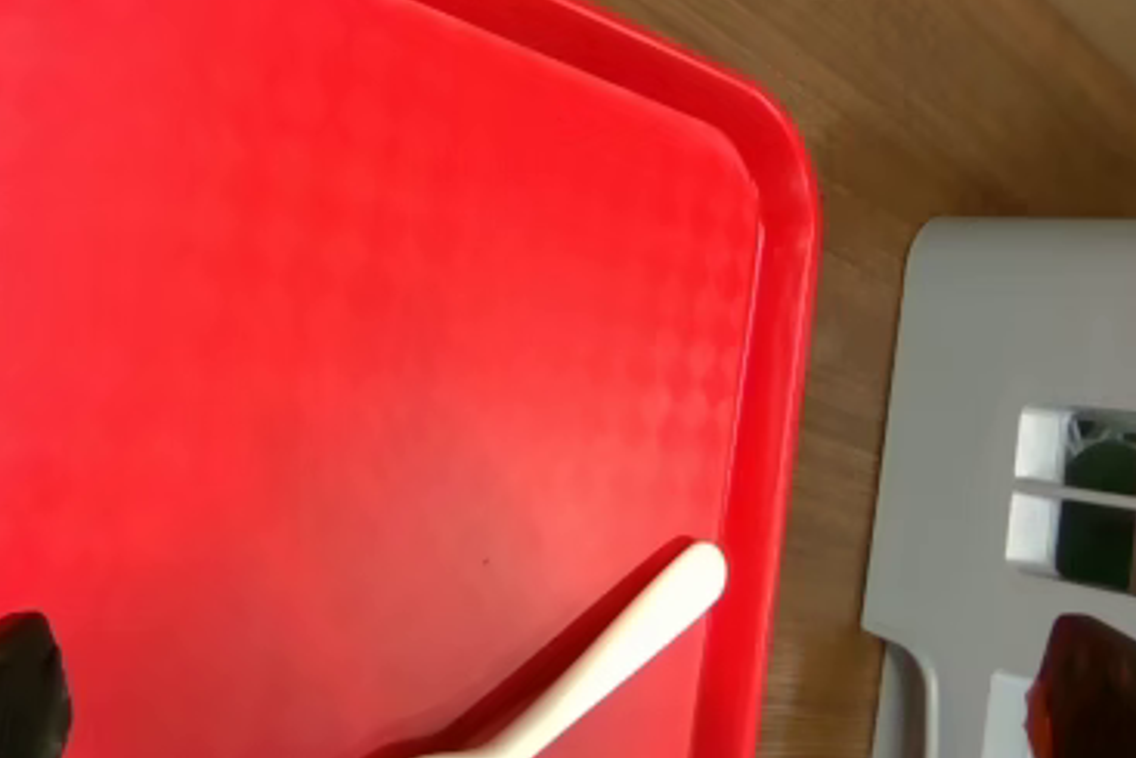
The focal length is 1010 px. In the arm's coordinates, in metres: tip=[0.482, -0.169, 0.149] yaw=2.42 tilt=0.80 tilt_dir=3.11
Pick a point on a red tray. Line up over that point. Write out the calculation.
Red tray: pixel (202, 292)
Where the gripper would land: (108, 473)
Gap right in the image ≈ 0.020 m
Gap up in the image ≈ 0.039 m
Image right, in the arm's axes = (cos(yaw), sin(yaw)) = (cos(2.42), sin(2.42)) = (-0.751, 0.661)
Image up, in the arm's axes = (-sin(yaw), cos(yaw)) = (-0.661, -0.751)
Move = gap right × image right + gap up × image up = 0.020 × (-0.751, 0.661) + 0.039 × (-0.661, -0.751) = (-0.041, -0.016) m
Goal = tip + move = (0.482, -0.169) + (-0.041, -0.016) = (0.441, -0.185) m
Length of the move = √((-0.041)² + (-0.016)²) = 0.044 m
Already lined up (within 0.02 m)? 0.044 ≥ 0.02, so no
